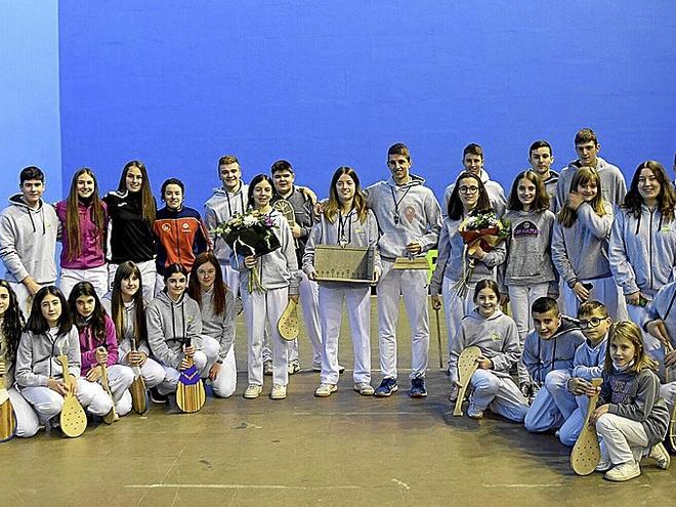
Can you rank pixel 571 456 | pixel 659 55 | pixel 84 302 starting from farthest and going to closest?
pixel 659 55
pixel 84 302
pixel 571 456

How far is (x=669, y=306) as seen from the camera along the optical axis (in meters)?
4.36

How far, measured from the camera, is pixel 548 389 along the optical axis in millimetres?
4457

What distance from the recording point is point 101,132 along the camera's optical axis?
32.6 ft

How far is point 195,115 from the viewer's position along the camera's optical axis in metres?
9.88

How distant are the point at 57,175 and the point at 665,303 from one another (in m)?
7.28

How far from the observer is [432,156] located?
32.4 feet

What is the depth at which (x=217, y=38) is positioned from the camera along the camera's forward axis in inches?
387

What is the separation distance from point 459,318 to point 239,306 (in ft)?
4.33

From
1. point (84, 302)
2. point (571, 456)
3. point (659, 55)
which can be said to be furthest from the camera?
point (659, 55)

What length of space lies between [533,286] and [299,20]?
5.47 meters

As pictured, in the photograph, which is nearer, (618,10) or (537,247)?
(537,247)

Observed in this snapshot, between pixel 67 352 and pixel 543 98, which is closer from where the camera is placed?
pixel 67 352

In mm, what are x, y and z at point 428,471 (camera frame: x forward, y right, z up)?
(3903, 378, -910)

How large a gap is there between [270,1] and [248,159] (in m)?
1.67

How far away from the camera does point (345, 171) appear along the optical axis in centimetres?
534

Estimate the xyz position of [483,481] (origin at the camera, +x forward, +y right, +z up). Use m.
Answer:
(3.76, 0.58, -0.92)

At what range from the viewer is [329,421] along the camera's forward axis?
15.7 ft

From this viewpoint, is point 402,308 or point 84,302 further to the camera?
point 402,308

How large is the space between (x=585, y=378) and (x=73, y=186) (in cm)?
313

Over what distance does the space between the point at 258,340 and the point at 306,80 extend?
198 inches

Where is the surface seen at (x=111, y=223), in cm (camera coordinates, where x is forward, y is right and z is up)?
(559, -137, 18)

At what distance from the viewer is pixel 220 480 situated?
3.80 meters
